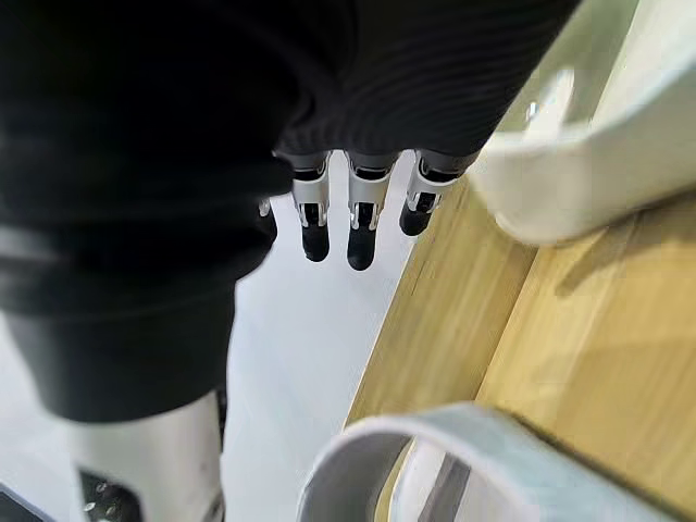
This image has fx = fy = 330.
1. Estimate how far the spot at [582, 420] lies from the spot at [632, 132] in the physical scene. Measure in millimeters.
65 mm
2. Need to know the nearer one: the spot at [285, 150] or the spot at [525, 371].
the spot at [285, 150]
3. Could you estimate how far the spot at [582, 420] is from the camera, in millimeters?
76 mm
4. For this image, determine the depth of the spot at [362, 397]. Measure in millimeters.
238 mm
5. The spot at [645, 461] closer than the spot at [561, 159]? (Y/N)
Y
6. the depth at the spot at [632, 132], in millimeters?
69 mm
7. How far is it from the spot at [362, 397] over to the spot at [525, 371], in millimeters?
147 mm
